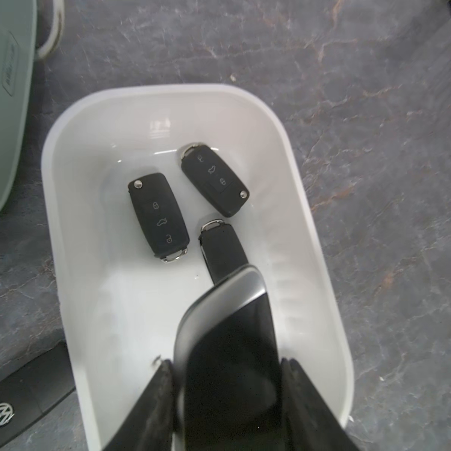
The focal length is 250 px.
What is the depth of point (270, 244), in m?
0.225
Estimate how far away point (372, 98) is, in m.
0.322
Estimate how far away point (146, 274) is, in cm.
20.7
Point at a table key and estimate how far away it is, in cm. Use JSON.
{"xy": [20, 406], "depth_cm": 16.2}
